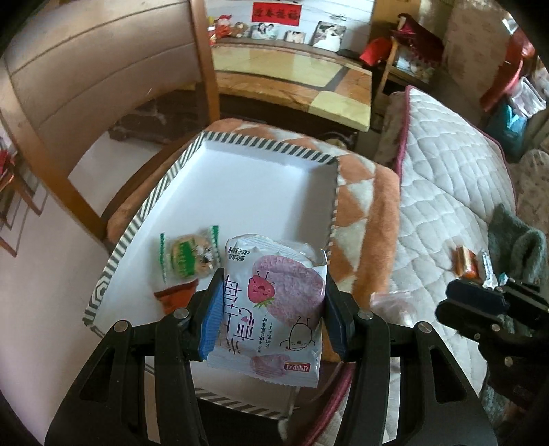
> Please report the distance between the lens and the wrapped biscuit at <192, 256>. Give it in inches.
8.2in
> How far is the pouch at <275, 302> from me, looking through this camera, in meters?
0.096m
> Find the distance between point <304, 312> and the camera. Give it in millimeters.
94mm
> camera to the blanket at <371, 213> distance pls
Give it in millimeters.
294mm
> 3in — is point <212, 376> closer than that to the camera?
no
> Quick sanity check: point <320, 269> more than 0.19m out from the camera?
no
